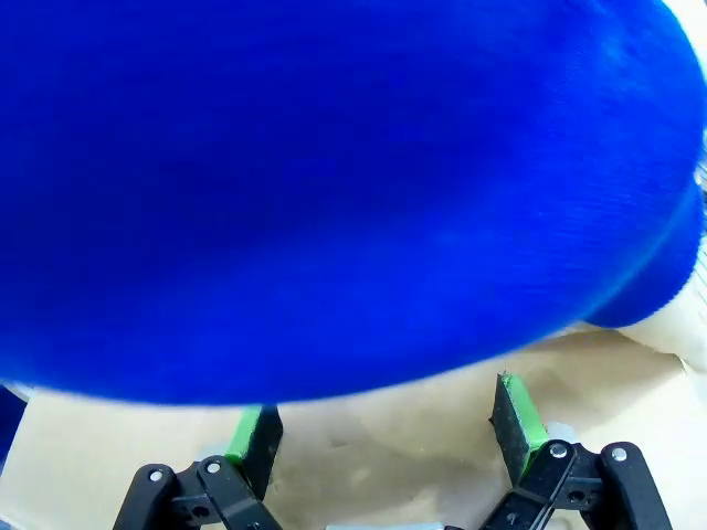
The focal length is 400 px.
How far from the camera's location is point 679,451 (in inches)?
4.68
